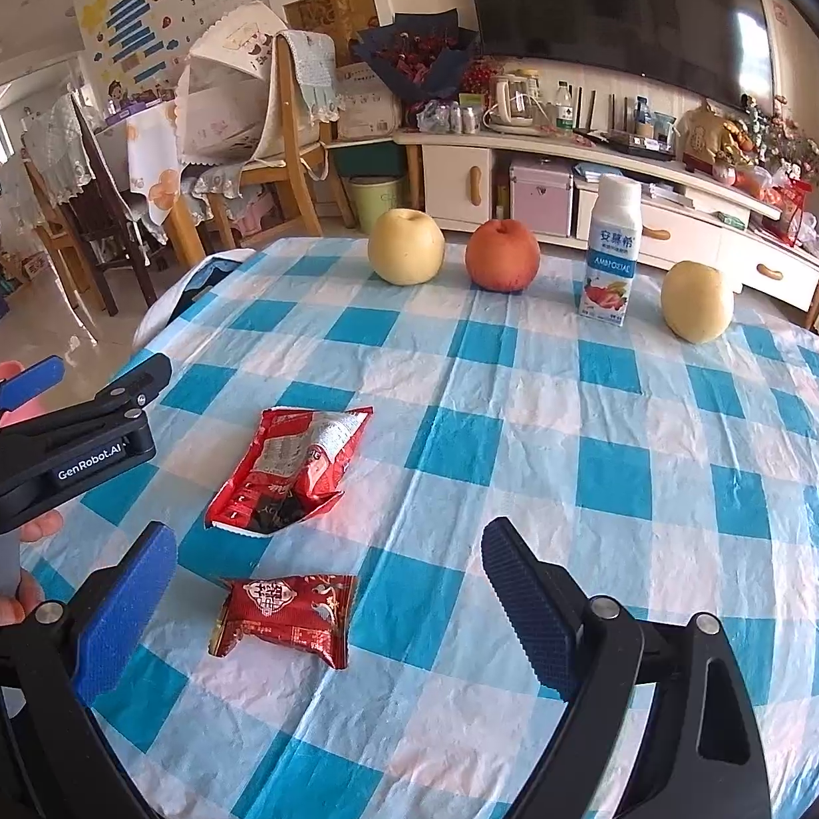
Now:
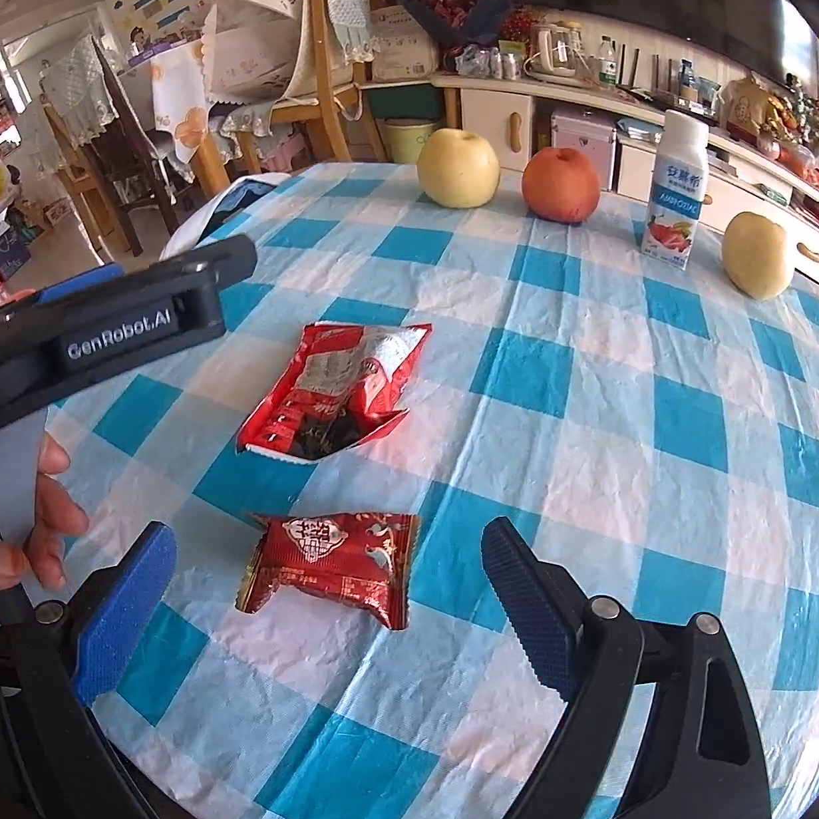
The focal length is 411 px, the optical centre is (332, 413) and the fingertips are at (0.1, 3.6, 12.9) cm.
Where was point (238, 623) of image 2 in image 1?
[212, 666]
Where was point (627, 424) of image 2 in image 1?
[550, 486]
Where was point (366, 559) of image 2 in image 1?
[311, 613]
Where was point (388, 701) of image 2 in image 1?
[337, 727]
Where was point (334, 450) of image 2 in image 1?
[285, 524]
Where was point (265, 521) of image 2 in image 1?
[230, 584]
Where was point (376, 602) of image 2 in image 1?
[321, 647]
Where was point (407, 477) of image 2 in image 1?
[349, 544]
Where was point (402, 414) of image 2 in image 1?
[339, 494]
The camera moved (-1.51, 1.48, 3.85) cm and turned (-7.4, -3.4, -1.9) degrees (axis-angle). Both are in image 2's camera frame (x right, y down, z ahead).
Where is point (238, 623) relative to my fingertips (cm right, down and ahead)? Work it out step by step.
Match in image 1: (212, 666)
Lens distortion: too large to triangulate
Depth ≈ 16.3 cm
Right of the camera ≈ -4.2 cm
Down from the camera ≈ 9.4 cm
Offset = (right, down, depth) − fingertips = (-4.2, 9.4, 16.3) − (0.1, 3.6, 12.9) = (-4.3, 5.8, 3.4) cm
Is that point where the fingertips would close? no
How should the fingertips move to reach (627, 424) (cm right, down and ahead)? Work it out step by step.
Match in image 1: (550, 486)
Lens distortion: too large to triangulate
Depth ≈ 18.0 cm
Right of the camera ≈ 16.0 cm
Down from the camera ≈ 0.6 cm
Offset = (right, down, depth) − fingertips = (16.0, 0.6, 18.0) − (0.1, 3.6, 12.9) = (15.9, -3.0, 5.1) cm
Is that point where the fingertips would close? no
